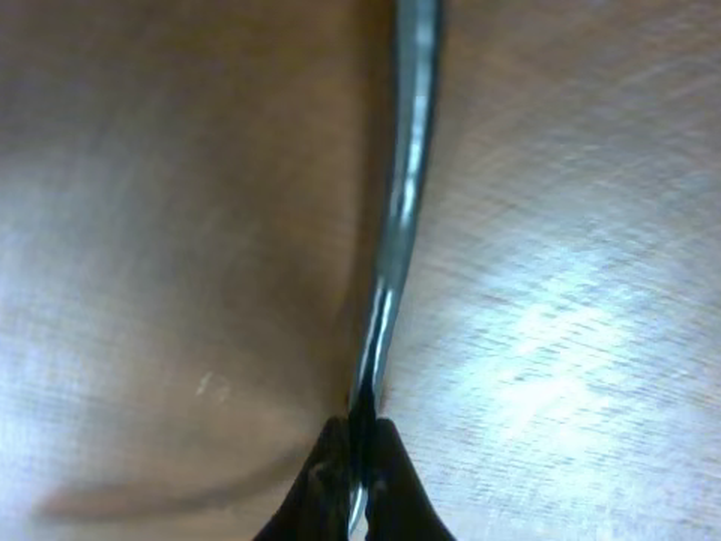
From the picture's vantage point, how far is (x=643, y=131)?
0.207 ft

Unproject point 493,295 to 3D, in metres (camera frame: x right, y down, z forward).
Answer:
(0.022, 0.004, 0.079)

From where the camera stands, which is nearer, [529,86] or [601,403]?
[529,86]

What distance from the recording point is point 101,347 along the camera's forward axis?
0.086 metres

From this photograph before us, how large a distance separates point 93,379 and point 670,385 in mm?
110

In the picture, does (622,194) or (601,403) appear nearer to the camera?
(622,194)

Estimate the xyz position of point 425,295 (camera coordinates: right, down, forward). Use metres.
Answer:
(0.011, 0.004, 0.079)

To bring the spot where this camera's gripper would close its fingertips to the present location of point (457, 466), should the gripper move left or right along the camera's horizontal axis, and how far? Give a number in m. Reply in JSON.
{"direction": "right", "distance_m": 0.021}

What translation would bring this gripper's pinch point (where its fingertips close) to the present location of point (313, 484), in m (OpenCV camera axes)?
(-0.007, -0.004, -0.028)

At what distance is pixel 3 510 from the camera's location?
117 millimetres

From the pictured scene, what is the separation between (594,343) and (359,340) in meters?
0.042

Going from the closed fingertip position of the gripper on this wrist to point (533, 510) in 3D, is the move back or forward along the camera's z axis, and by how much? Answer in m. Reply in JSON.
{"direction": "forward", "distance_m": 0.027}

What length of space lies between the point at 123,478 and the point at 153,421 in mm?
24

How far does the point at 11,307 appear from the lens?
0.079 m

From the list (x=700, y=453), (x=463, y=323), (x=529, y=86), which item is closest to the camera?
(x=529, y=86)

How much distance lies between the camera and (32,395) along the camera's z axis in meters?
0.093

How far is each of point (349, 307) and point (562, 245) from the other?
0.114ft

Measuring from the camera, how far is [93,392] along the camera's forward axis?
93mm

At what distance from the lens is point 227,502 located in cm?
11.7

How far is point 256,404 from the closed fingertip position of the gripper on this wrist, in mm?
23

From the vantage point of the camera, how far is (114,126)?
0.204 ft

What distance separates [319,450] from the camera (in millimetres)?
78

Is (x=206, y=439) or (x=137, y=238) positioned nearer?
(x=137, y=238)

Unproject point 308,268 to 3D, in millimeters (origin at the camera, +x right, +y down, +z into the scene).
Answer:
(-8, 0, 76)

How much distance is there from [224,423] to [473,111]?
0.076 meters

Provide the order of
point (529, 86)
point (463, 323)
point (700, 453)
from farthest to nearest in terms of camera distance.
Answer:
point (700, 453), point (463, 323), point (529, 86)
